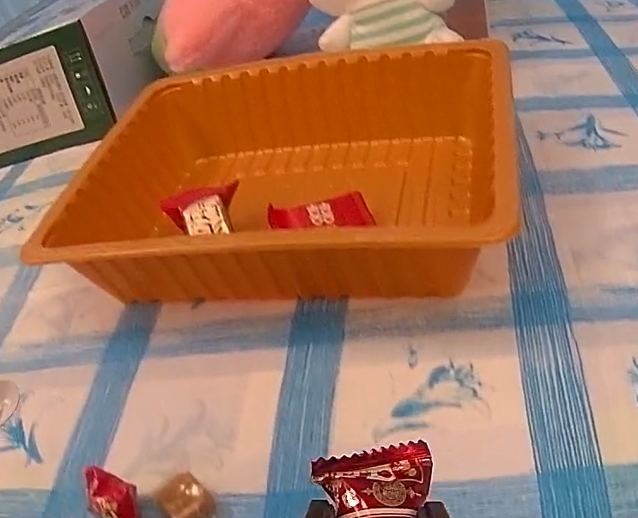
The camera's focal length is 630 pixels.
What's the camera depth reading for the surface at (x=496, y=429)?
I'd say 0.265 meters.
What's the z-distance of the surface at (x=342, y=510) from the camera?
The surface at (x=342, y=510) sits about 0.135 meters away.
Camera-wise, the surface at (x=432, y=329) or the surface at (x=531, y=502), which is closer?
It looks like the surface at (x=531, y=502) is nearer.
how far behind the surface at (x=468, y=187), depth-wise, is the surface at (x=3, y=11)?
Around 0.636 meters deeper.
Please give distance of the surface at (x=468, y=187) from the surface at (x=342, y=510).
approx 0.302 meters
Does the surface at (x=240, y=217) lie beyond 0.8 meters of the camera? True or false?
False.
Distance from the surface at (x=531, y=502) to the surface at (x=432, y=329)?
Close to 0.110 meters.
